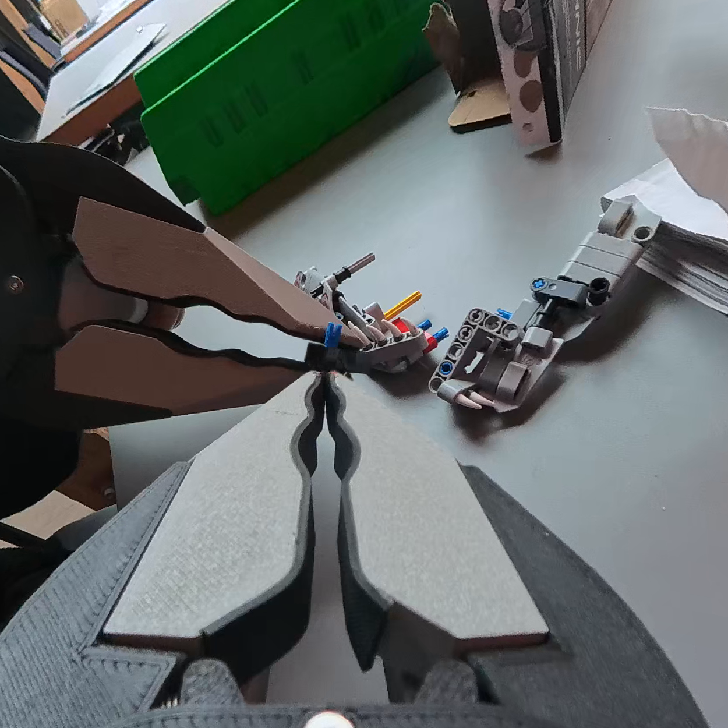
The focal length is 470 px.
For this image, determine the depth of the green bin at 282,62.

Seen from the camera, the green bin at 282,62 lies at a depth of 0.41 m.

For this image, determine the depth of the surface at 661,177.

Seen from the camera, the surface at 661,177 lies at a depth of 0.23 m.

For this image, determine the depth of the surface at 612,16.

Seen from the camera, the surface at 612,16 lies at a depth of 0.39 m.

For this image, determine the depth of the surface at 601,257.

Seen from the camera, the surface at 601,257 lies at a depth of 0.21 m.

For this image, determine the depth of the surface at 348,112.

Seen from the camera, the surface at 348,112 lies at a depth of 0.46 m.

For this image, determine the depth of the surface at 39,409.

Seen from the camera, the surface at 39,409 lies at a depth of 0.15 m.

Tell me if the surface at 541,511 is beyond 0.12 m from the camera. Reply YES or NO.

YES.

